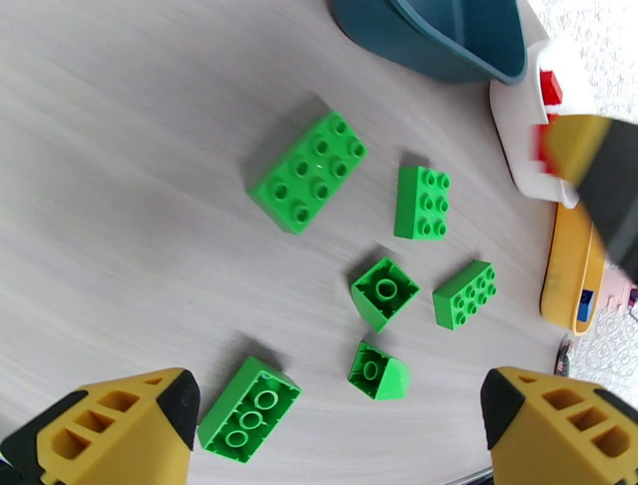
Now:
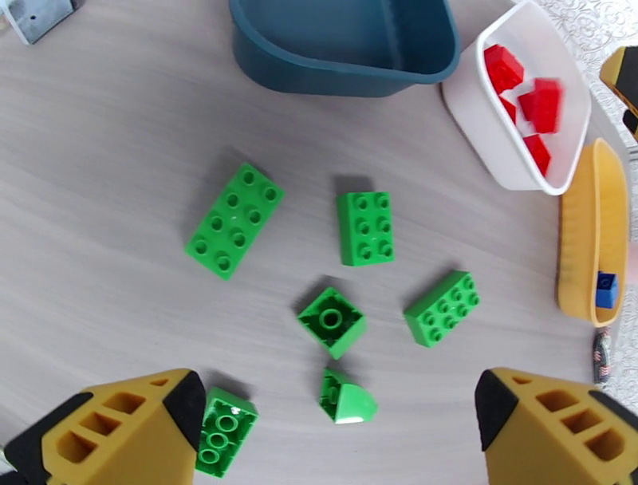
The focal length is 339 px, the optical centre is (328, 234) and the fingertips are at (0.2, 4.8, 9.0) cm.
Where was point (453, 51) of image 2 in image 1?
[523, 60]
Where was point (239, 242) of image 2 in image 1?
[321, 194]
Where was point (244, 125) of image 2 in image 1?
[328, 73]
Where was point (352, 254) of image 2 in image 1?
[414, 227]
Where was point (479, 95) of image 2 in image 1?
[527, 106]
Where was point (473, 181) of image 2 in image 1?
[500, 182]
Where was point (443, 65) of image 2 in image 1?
[516, 70]
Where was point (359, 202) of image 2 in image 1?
[428, 177]
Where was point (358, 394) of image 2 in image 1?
[398, 370]
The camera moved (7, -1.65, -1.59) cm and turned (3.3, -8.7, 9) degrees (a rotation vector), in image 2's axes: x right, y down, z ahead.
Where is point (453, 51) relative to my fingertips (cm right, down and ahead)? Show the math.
Same point in image 1: (523, 60)
Lens distortion: too large to triangulate
Estimated depth ≈ 20.0 cm
Right of the camera ≈ 8.9 cm
Down from the camera ≈ -13.1 cm
Offset = (right, down, depth) - fingertips = (8.9, -13.1, 20.0) - (0.2, 4.8, 9.0) = (8.7, -17.9, 11.0) cm
Would closing now pinch that exact spot? no
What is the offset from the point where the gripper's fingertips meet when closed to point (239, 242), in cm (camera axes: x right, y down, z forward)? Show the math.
Same point in image 1: (321, 194)
Lens distortion: small
With the camera's turn undone = (321, 194) rotated by (-3.3, 8.7, -9) degrees = (368, 211)
Shift in x = 368 - 239 = 129 px
Pixels from centre = 368 - 328 = 40 px
Depth = (focal length · move right - pixels from centre · move ahead) / shift = (339 · 7 - 40 · (-1.59)) / 129 = (2373 - (-63.6)) / 129 = 2436.6 / 129 = 18.9 cm
Right of the camera ≈ -5.1 cm
Down from the camera ≈ 0.5 cm
Offset = (right, down, depth) - fingertips = (-5.1, 0.5, 18.9) - (0.2, 4.8, 9.0) = (-5.3, -4.3, 9.9) cm
Would closing now pinch that exact spot? no
